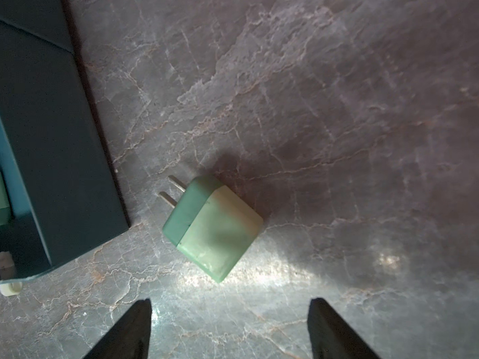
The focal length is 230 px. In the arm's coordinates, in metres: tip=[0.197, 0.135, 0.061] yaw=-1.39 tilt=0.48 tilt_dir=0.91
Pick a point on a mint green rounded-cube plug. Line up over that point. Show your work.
Mint green rounded-cube plug: at (213, 226)
Going straight down, the gripper lands at: (255, 260)
Gap right in the image ~ -0.018 m
Gap up in the image ~ 0.027 m
Image right, in the arm's axes = (cos(yaw), sin(yaw)) = (cos(-1.39), sin(-1.39)) = (0.180, -0.984)
Image up, in the arm's axes = (-sin(yaw), cos(yaw)) = (0.984, 0.180)
Move = gap right * image right + gap up * image up = -0.018 * (0.180, -0.984) + 0.027 * (0.984, 0.180) = (0.023, 0.023) m
New position = tip + move = (0.197, 0.135) + (0.023, 0.023) = (0.220, 0.158) m
Length of the move = sqrt(0.023**2 + 0.023**2) = 0.033 m
Lined up before moving (within 0.02 m)? 0.033 >= 0.02, so no
